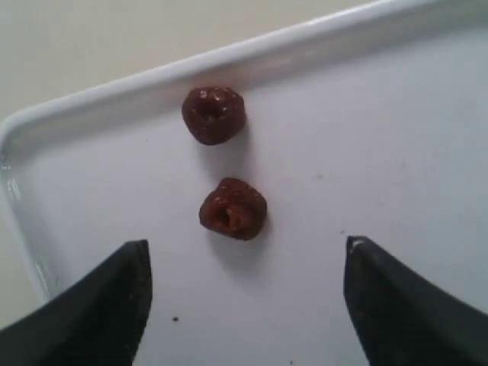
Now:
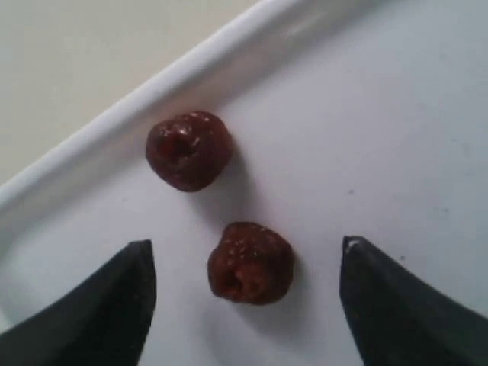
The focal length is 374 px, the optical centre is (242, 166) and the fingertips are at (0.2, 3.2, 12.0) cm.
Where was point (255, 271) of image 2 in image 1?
[241, 211]
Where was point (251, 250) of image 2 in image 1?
[241, 197]
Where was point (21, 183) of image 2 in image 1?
[72, 102]
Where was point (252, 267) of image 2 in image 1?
[240, 208]
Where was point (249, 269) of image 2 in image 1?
[238, 209]
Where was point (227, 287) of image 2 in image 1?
[216, 219]
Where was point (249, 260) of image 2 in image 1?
[239, 203]
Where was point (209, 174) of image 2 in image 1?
[226, 135]
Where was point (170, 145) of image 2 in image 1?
[205, 105]
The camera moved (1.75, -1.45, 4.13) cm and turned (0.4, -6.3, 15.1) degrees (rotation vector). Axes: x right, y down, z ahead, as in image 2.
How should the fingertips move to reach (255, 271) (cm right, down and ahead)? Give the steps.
In image 1: (241, 211)
Lens distortion: small
With the camera's turn undone = (241, 211) rotated by (-0.4, 6.3, -15.1) degrees = (294, 207)
Shift in y = 207 - 271 = -64 px
Pixels from centre = 207 - 166 = 41 px
Depth = (focal length * move down - pixels from centre * move ahead) / shift = (374 * (-1.45) - 41 * 4.13) / (-64) = (-542.3 - 169.33) / (-64) = -711.63 / (-64) = 11.1 cm
Right of the camera = (x - centre x) * depth / focal length = (255 - 242) * 11.1 / 374 = 0.4 cm
Down from the camera = (y - centre y) * depth / focal length = (271 - 166) * 11.1 / 374 = 3.1 cm
Offset = (right, down, depth) - fingertips = (0.4, 3.1, 11.1) - (0.2, 3.2, 12.0) = (0.2, -0.1, -0.9) cm
Between the fingers? yes
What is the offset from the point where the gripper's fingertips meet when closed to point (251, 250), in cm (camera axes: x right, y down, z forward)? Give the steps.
In image 1: (241, 197)
Lens distortion: small
With the camera's turn undone = (241, 197) rotated by (-0.4, 6.3, -15.1) degrees = (290, 194)
Shift in y = 194 - 250 = -56 px
Pixels from centre = 194 - 166 = 28 px
Depth = (focal length * move down - pixels from centre * move ahead) / shift = (374 * (-1.45) - 28 * 4.13) / (-56) = (-542.3 - 115.64) / (-56) = -657.94 / (-56) = 11.7 cm
Right of the camera = (x - centre x) * depth / focal length = (251 - 242) * 11.7 / 374 = 0.3 cm
Down from the camera = (y - centre y) * depth / focal length = (250 - 166) * 11.7 / 374 = 2.6 cm
Offset = (right, down, depth) - fingertips = (0.3, 2.6, 11.7) - (0.2, 3.2, 12.0) = (0.1, -0.6, -0.3) cm
Between the fingers? yes
